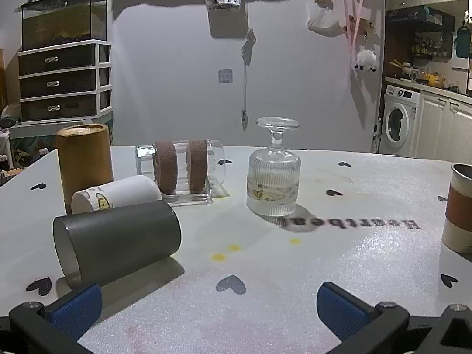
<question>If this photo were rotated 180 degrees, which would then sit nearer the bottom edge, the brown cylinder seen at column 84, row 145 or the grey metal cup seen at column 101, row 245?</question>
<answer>the brown cylinder</answer>
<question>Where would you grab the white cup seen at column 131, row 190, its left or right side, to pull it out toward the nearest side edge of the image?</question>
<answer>left</answer>
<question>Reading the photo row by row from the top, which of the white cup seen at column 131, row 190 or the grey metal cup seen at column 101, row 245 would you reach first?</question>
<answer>the white cup</answer>
